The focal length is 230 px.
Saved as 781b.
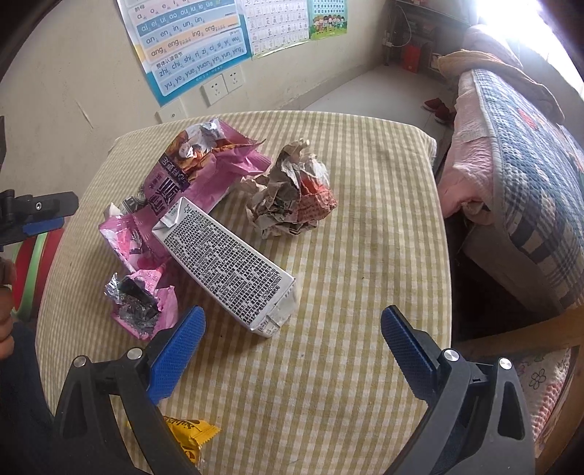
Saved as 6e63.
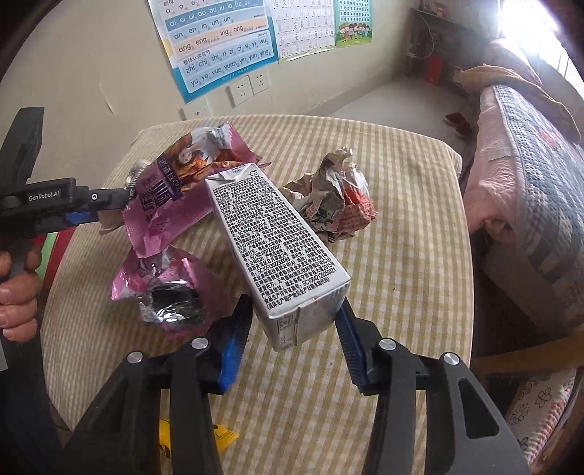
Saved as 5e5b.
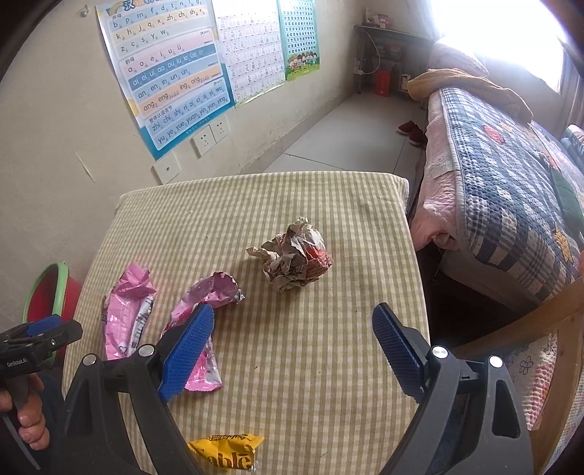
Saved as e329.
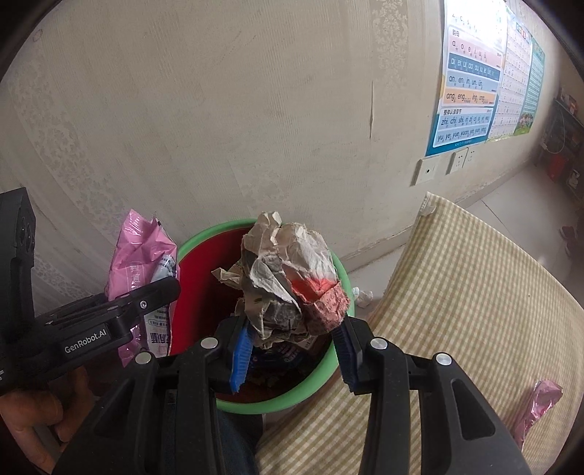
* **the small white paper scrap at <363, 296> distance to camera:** 696 mm
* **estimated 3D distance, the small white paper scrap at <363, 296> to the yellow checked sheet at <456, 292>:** 483 mm
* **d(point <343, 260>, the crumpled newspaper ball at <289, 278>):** 618 mm
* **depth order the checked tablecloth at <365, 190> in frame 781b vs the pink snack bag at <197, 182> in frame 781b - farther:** the checked tablecloth
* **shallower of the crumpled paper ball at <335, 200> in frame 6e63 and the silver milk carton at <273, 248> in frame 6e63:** the silver milk carton
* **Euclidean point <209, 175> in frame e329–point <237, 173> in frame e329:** 45 mm
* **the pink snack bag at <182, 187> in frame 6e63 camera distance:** 144 mm
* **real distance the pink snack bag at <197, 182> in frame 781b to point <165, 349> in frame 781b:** 137 mm
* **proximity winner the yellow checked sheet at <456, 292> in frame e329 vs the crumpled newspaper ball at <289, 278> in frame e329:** the crumpled newspaper ball
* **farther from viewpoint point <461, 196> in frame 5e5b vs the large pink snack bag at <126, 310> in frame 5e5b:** point <461, 196> in frame 5e5b
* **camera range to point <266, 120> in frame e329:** 282 mm
